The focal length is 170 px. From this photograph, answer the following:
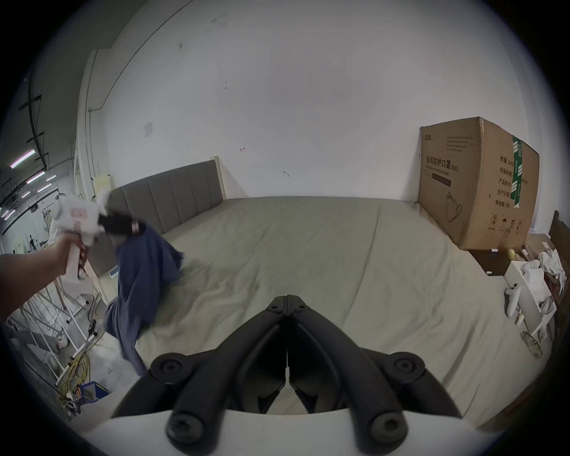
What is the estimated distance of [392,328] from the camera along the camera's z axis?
25.2cm

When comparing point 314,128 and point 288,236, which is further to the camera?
point 314,128

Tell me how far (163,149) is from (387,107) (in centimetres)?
212.8

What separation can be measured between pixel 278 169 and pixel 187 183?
0.647m

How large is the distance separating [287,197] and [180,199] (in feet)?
2.419

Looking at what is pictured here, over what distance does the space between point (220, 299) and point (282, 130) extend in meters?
1.073

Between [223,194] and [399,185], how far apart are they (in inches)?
53.68

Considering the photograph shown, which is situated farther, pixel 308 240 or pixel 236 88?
pixel 236 88

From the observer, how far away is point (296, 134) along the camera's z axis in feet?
3.309

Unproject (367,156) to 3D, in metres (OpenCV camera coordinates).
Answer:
(0.519, -0.453, 0.919)

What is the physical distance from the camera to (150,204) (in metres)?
0.756

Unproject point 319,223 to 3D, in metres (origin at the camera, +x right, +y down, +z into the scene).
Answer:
(0.152, -0.019, 0.725)

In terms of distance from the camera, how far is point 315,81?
2.610ft

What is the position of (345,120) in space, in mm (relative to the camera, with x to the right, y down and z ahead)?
(373, -664, 866)

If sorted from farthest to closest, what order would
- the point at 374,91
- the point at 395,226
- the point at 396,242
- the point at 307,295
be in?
the point at 374,91 > the point at 395,226 > the point at 396,242 > the point at 307,295

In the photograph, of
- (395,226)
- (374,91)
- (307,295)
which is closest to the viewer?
(307,295)

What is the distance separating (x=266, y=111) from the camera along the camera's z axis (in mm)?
990

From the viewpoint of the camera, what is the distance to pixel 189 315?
0.336 metres

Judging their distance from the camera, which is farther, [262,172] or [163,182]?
[262,172]

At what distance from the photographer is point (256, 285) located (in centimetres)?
42.3

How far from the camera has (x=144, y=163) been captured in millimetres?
1680

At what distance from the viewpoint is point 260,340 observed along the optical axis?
0.215 ft

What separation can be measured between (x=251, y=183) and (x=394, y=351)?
4.273 feet
